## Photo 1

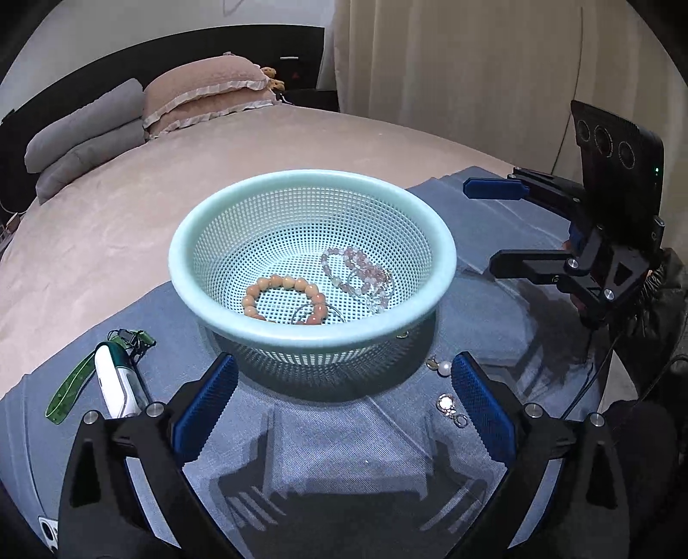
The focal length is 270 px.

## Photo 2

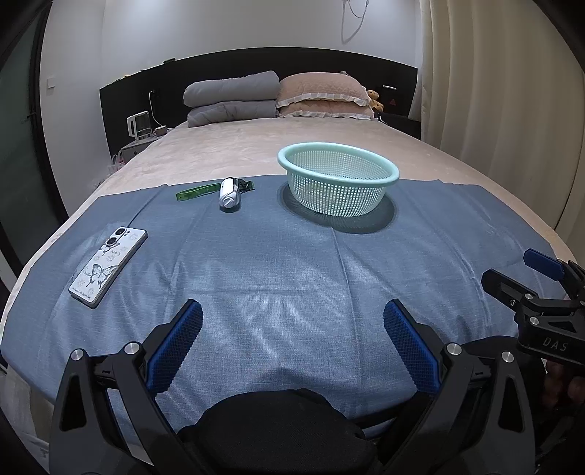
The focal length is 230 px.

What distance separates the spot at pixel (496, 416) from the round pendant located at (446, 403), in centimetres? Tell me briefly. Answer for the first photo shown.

roughly 11.3 cm

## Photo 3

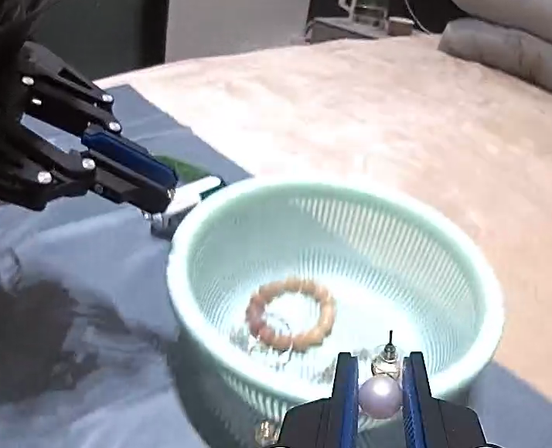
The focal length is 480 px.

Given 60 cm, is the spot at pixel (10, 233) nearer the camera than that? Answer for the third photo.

yes

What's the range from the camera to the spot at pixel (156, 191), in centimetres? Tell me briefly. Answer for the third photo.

Depth: 25.1 cm.

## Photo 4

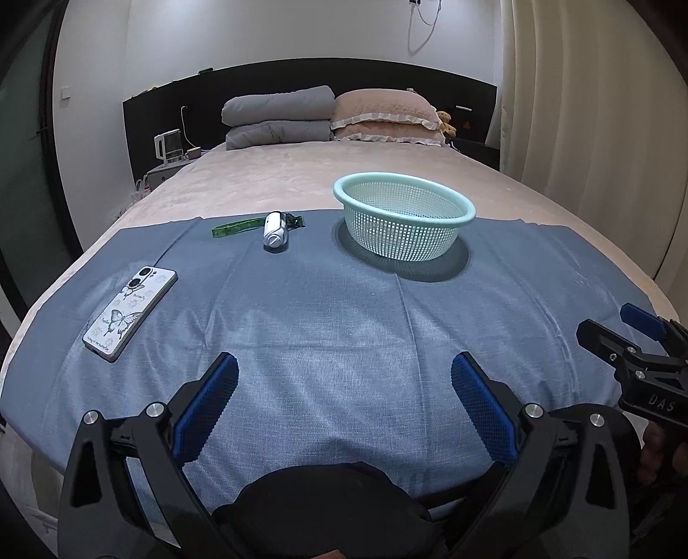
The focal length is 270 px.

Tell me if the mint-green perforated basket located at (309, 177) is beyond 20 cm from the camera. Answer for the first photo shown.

yes

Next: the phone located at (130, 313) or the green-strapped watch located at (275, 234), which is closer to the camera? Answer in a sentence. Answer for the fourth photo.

The closer one is the phone.

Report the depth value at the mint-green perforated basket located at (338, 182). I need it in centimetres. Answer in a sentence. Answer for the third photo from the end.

It's 28.2 cm away.

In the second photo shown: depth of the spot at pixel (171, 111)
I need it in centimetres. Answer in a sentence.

Its depth is about 147.1 cm.

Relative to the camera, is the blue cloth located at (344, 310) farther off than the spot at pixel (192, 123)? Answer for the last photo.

no

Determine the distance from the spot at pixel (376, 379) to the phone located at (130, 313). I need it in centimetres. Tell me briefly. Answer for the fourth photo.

Looks like 29.7 cm.

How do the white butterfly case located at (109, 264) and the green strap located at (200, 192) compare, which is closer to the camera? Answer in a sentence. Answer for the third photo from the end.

The white butterfly case is closer.

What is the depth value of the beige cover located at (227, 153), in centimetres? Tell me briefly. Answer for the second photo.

Roughly 63.2 cm from the viewpoint.

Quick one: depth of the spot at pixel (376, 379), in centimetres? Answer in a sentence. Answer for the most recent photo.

Its depth is about 21.5 cm.

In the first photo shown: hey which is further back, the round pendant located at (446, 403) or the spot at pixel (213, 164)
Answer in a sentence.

It's the spot at pixel (213, 164).

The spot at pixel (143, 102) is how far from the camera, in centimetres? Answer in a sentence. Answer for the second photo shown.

I'd say 136.0 cm.

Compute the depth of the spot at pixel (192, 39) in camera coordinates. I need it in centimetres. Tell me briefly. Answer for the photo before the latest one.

197.6 cm, roughly.

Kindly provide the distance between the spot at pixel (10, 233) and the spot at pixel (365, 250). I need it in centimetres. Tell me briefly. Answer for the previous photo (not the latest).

About 33.4 cm apart.

